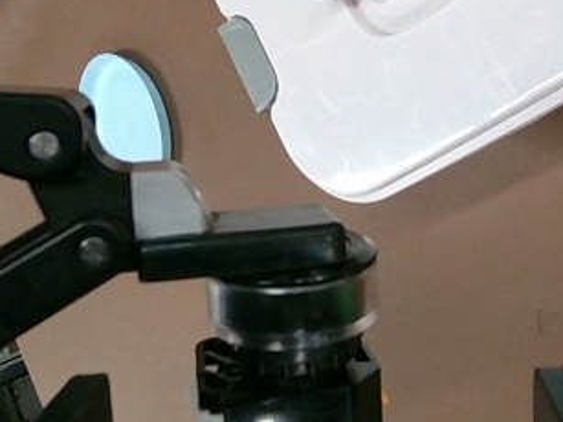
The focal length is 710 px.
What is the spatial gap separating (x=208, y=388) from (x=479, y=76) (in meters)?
0.198

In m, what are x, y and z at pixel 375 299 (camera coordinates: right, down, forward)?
(0.033, 0.030, 0.251)

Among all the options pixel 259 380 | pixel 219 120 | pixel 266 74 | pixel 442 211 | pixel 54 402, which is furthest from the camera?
pixel 219 120

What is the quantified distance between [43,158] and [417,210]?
1.370ft

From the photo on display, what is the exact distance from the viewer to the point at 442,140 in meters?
0.370

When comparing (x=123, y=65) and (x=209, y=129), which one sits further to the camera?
(x=123, y=65)

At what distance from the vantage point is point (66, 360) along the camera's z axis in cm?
120.4

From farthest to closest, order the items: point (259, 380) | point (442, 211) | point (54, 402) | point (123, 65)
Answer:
1. point (123, 65)
2. point (442, 211)
3. point (259, 380)
4. point (54, 402)

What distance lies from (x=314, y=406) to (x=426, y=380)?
424 mm

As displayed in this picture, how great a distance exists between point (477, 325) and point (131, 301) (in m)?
0.551

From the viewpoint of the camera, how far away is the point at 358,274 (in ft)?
0.788

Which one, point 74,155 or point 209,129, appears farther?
point 209,129

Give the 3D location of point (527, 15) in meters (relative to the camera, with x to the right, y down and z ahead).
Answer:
(0.115, -0.091, 0.315)

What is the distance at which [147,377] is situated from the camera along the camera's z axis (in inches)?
40.24

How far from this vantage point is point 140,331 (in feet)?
3.288

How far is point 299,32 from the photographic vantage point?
42.3 cm

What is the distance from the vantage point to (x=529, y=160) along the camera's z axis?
0.501m

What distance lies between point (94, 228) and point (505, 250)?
15.29 inches

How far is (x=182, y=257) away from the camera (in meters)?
0.236

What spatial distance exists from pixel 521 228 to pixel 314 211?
0.321m

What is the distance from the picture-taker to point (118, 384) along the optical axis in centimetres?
109.3

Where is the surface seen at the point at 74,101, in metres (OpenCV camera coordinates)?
(-0.061, -0.033, 0.218)

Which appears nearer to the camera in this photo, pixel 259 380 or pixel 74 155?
pixel 74 155
